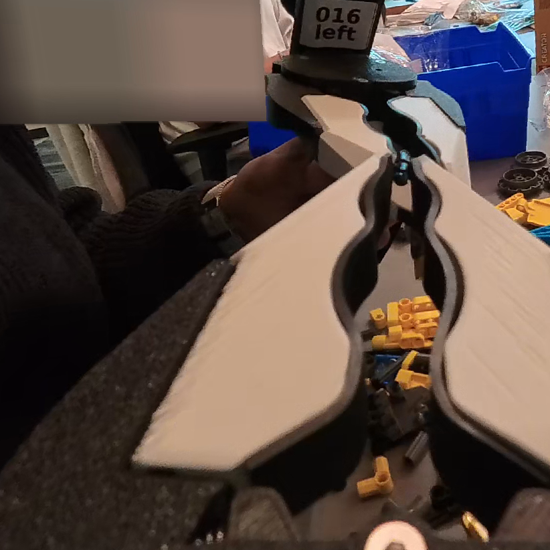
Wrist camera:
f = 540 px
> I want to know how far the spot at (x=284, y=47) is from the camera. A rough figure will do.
1210 millimetres
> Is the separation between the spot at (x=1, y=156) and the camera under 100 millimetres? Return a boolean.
false
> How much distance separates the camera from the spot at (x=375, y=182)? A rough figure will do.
117 millimetres
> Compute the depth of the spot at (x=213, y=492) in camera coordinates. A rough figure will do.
68 millimetres
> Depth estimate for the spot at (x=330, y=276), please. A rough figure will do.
93 millimetres
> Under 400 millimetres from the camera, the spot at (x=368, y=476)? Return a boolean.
true
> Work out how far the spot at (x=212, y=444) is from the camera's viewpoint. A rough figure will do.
73 millimetres
